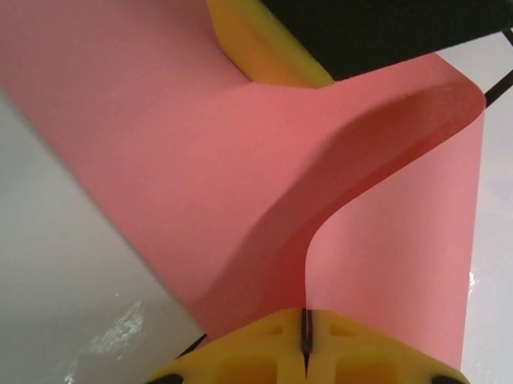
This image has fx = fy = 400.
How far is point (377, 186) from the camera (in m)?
0.113
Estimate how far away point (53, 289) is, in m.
0.091
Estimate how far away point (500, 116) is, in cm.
13.0
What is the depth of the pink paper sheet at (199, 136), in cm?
10.9
